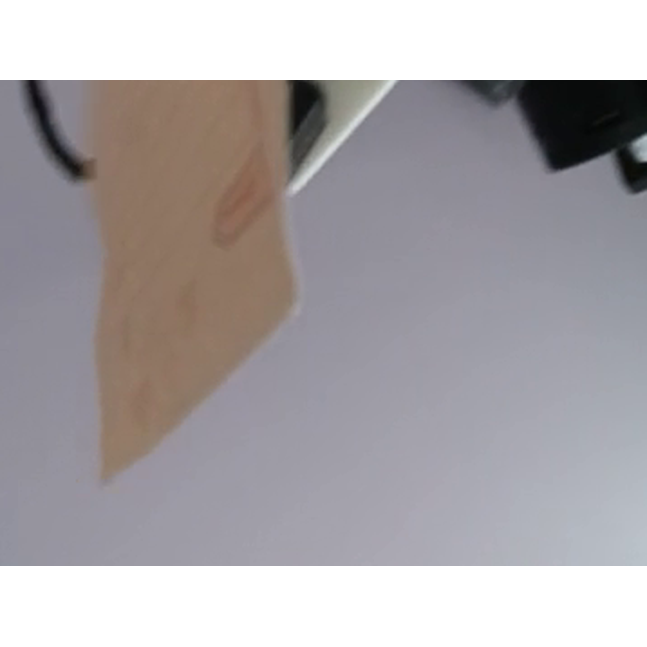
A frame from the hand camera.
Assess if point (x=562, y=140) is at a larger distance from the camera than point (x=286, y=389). no
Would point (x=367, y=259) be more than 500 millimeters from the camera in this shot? yes
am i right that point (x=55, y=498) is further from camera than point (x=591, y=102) yes
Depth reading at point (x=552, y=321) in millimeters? I'd say 697 millimeters.
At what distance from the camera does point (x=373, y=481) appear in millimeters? Looks like 699 millimeters.
